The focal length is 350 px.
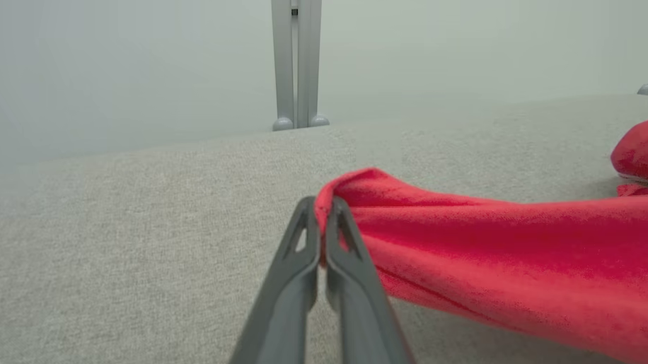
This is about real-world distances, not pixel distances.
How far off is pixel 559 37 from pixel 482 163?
630mm

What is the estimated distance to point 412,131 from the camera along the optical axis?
348 millimetres

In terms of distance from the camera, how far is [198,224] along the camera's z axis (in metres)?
0.218

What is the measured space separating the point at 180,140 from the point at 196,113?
5.9 cm

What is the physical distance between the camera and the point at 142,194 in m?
0.244

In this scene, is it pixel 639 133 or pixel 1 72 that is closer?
pixel 639 133

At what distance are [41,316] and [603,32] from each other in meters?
1.033

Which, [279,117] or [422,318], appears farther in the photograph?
[279,117]

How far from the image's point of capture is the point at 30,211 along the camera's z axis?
226mm

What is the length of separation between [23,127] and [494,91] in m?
0.880

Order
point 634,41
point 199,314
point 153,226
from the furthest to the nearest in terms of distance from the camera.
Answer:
point 634,41, point 153,226, point 199,314

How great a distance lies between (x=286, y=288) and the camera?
0.236 feet

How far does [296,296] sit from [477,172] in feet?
0.810

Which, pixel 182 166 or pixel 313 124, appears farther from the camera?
pixel 313 124

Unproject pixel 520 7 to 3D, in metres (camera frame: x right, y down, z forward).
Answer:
(0.369, -0.329, 0.663)

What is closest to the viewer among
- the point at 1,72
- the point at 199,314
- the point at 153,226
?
the point at 199,314

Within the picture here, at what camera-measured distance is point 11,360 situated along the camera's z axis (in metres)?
0.142

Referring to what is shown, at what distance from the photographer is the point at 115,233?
0.209 meters

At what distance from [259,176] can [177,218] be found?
0.233 feet

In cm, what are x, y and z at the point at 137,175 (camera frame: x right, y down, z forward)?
(-14.8, -0.5, 26.7)

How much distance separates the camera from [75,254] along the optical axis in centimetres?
19.4

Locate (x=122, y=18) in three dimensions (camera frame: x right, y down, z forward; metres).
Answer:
(-0.290, -0.236, 0.484)

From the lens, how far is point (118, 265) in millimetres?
188
